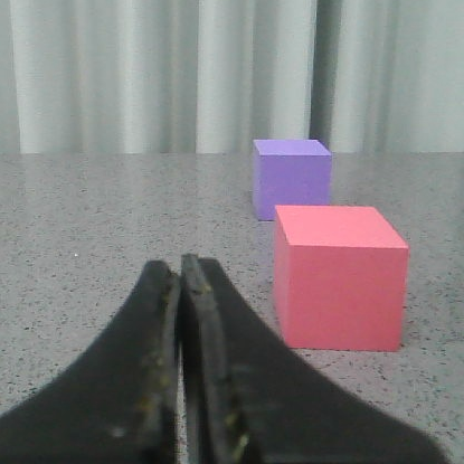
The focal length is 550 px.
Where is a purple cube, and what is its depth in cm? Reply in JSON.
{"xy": [291, 168], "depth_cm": 46.7}
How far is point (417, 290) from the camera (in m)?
0.359
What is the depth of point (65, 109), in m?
0.725
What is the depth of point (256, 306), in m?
0.338
